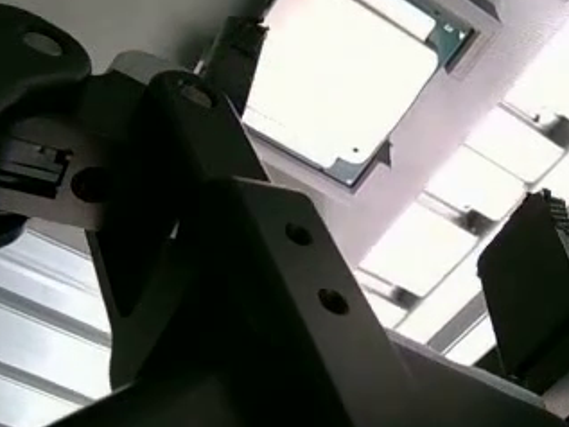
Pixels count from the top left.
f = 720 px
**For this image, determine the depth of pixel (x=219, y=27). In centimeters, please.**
Approx. 19.0 centimeters.

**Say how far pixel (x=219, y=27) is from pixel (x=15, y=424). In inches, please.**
Approx. 8.2 inches.

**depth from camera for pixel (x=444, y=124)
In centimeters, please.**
Approx. 20.0 centimeters.

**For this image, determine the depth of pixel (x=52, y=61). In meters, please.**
Approx. 0.108 meters.

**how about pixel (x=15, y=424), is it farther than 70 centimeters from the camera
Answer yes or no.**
No.

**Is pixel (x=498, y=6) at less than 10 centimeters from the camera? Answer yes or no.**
No.

